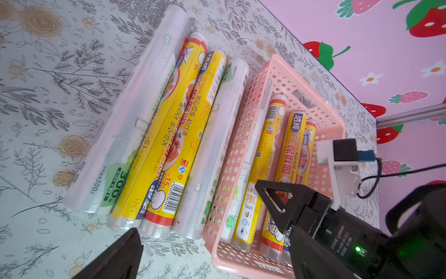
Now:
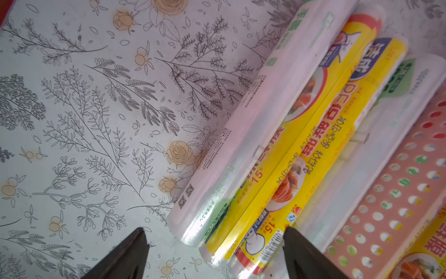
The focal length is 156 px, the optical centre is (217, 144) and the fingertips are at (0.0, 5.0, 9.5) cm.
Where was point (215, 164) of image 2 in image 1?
[103, 137]
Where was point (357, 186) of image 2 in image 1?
[221, 137]
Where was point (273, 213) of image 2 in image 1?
[167, 170]
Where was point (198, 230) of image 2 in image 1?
[96, 195]
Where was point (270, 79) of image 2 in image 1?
[138, 74]
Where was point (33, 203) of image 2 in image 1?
out of view
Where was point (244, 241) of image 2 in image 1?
[149, 202]
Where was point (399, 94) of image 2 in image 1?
[228, 80]
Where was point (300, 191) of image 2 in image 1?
[182, 148]
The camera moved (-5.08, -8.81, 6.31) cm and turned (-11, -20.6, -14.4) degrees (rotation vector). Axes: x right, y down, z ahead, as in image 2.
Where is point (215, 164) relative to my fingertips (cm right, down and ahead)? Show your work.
Same point in image 1: (103, 137)
Lens distortion: small
Corrected for the turn = (103, 137) rotated by (11, 20.6, 14.4) degrees = (178, 92)
Shift in y = 92 - 164 = -72 px
Pixels from centre = 92 - 144 = -52 px
Depth = (focal length × move down - pixels from centre × move ahead) / shift = (156 × (-8.81) - (-52) × 6.31) / (-72) = (-1374.36 - (-328.12)) / (-72) = -1046.24 / (-72) = 14.5 cm
Right of the camera = (x - centre x) × depth / focal length = (215 - 217) × 14.5 / 156 = -0.2 cm
Down from the camera = (y - centre y) × depth / focal length = (164 - 144) × 14.5 / 156 = 1.9 cm
From the fingertips = (right, down, depth) - fingertips = (-0.2, 1.9, 14.5) - (0.0, 5.0, 9.5) = (-0.2, -3.1, 5.0) cm
Between the fingers? no
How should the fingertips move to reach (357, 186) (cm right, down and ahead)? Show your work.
Same point in image 1: (221, 137)
Lens distortion: small
Corrected for the turn = (221, 137) rotated by (11, 20.6, 14.4) degrees = (287, 113)
Shift in y = 113 - 186 = -73 px
Pixels from centre = 113 - 144 = -31 px
Depth = (focal length × move down - pixels from centre × move ahead) / shift = (156 × (-8.81) - (-31) × 6.31) / (-73) = (-1374.36 - (-195.61)) / (-73) = -1178.75 / (-73) = 16.1 cm
Right of the camera ≈ 14.5 cm
Down from the camera ≈ 4.0 cm
From the fingertips = (right, down, depth) - fingertips = (14.5, 4.0, 16.1) - (0.0, 5.0, 9.5) = (14.5, -1.0, 6.6) cm
Between the fingers? no
